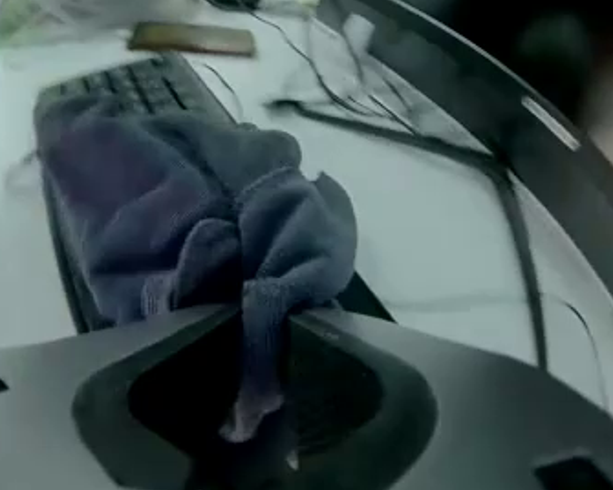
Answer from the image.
Q: For this image, determine the depth of pixel (516,116). Round it.
A: Pixel (516,116) sits about 0.24 metres away.
Q: I need the actual distance from pixel (308,346) to pixel (493,97), not the on-screen one. Round it.
A: That's roughly 0.32 metres.
Q: Please compute the straight-line distance between pixel (150,11) and pixel (176,10). Round it.
A: I'd say 0.03 metres.
